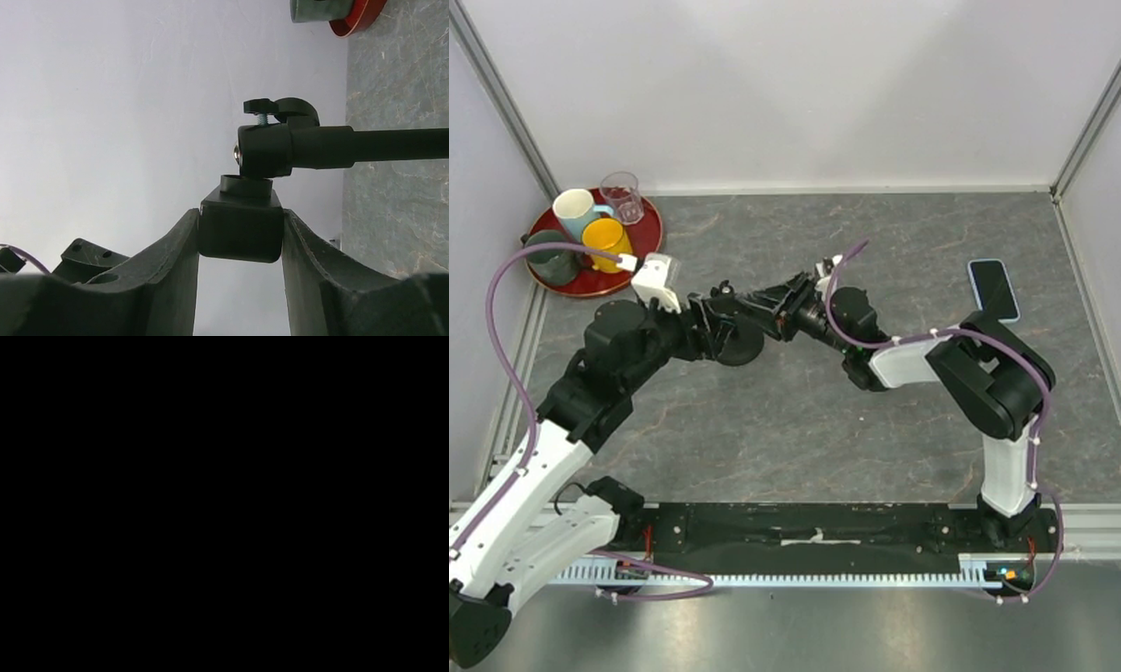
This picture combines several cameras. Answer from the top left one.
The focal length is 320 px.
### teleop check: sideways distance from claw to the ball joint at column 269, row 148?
Right by 1.2 cm.

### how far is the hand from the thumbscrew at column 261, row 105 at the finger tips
5.5 cm.

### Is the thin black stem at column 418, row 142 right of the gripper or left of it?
Right.

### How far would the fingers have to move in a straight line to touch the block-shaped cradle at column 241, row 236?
1.9 cm.

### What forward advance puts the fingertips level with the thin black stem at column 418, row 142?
2.2 cm.

